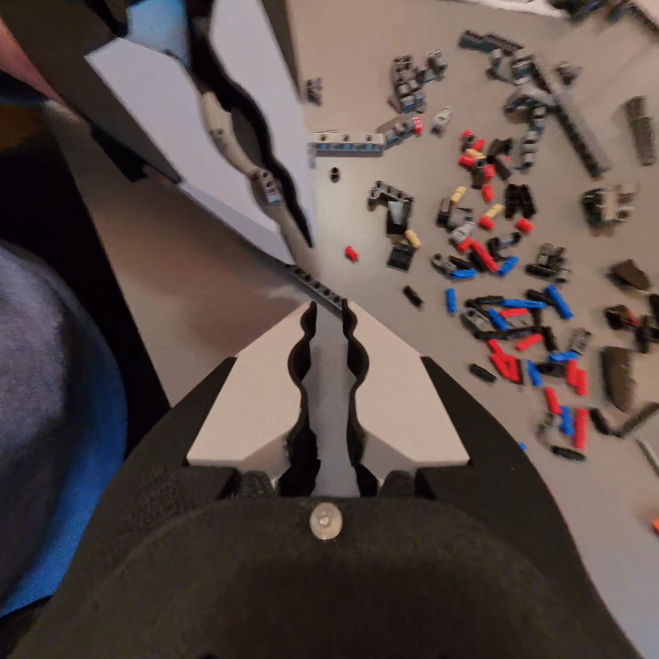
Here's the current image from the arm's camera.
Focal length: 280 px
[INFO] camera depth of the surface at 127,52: 9 cm
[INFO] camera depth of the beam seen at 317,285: 18 cm
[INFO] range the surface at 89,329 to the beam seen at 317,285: 20 cm
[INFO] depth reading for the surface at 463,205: 19 cm
